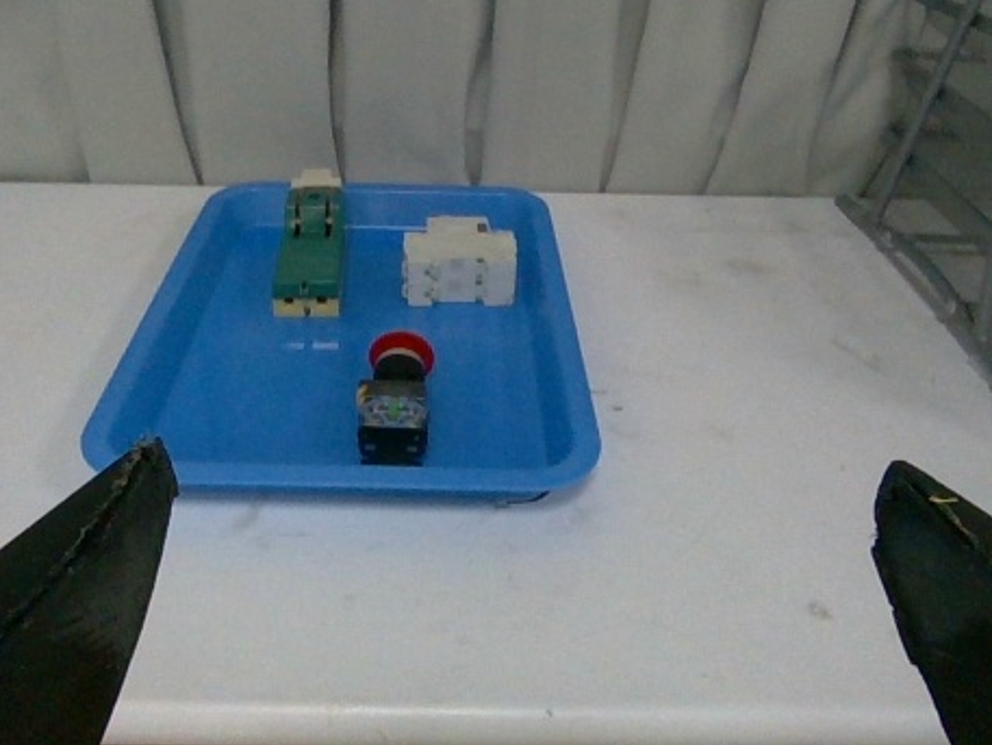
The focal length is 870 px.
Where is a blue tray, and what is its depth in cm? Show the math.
Position in the image: (218, 400)
Edge pixels: (138, 332), (578, 344)
Span in the image = √((578 − 138)² + (344 − 332)²) = 440 px
Real span ≈ 25.9 cm
Distance = focal length × real span ÷ span in the image = 870 × 25.9 ÷ 440 = 51.2 cm
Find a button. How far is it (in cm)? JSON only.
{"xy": [393, 400], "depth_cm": 45.6}
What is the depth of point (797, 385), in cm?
53.6
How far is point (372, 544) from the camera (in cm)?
42.0
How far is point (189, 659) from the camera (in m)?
0.36
